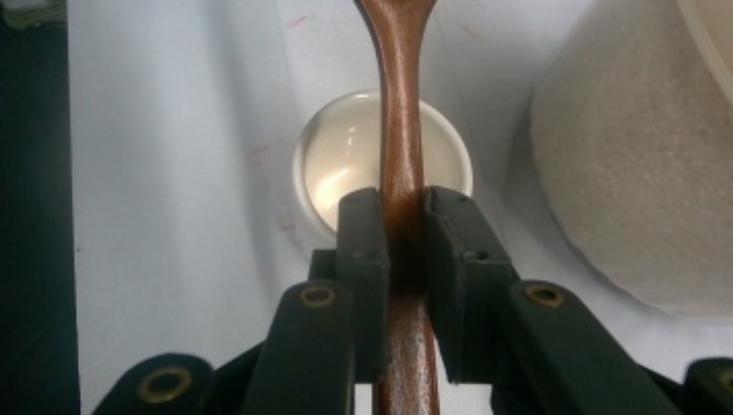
What's the camera's distance to the point at 504,11?
about 10.7 in
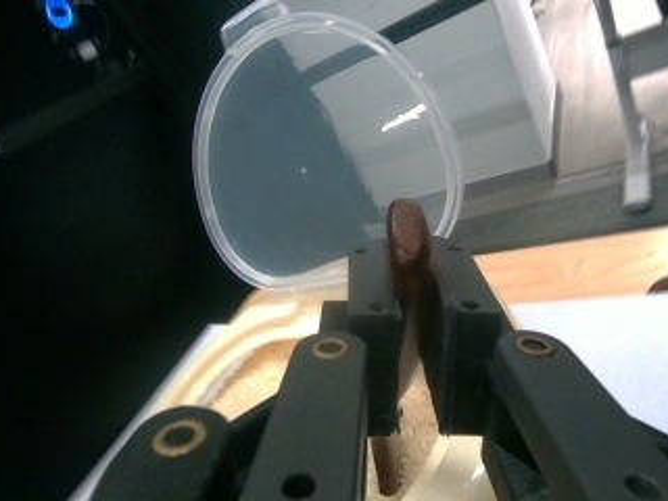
What's the camera's distance to the point at 113,395?
about 45.3 in
